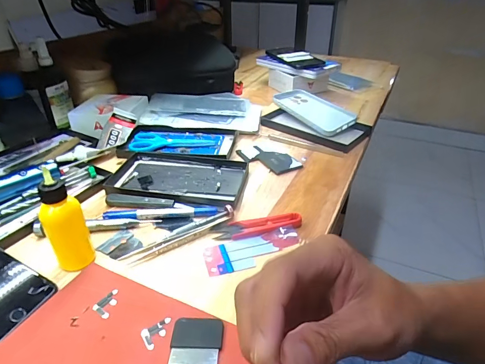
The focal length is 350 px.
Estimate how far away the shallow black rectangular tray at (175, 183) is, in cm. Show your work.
Edge pixels: (112, 174), (245, 188)
True size across the view ≈ 18.5 cm
Size in the image = sqrt((245 - 112)^2 + (188 - 174)^2) = 134 px
Depth = focal length * true size / size in the image = 350 * 18.5 / 134 = 48.3 cm
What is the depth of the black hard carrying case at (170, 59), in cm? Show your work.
Edge pixels: (109, 64), (236, 60)
True size across the view ≈ 27.2 cm
Size in the image = sqrt((236 - 109)^2 + (64 - 60)^2) = 127 px
Depth = focal length * true size / size in the image = 350 * 27.2 / 127 = 75.0 cm
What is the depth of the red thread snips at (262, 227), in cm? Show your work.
Edge pixels: (212, 232), (302, 219)
True size across the view ≈ 10.2 cm
Size in the image = sqrt((302 - 212)^2 + (232 - 219)^2) = 91 px
Depth = focal length * true size / size in the image = 350 * 10.2 / 91 = 39.2 cm
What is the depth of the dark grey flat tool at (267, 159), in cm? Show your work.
Edge pixels: (235, 150), (301, 167)
True size across the view ≈ 10.5 cm
Size in the image = sqrt((301 - 235)^2 + (167 - 150)^2) = 68 px
Depth = focal length * true size / size in the image = 350 * 10.5 / 68 = 54.0 cm
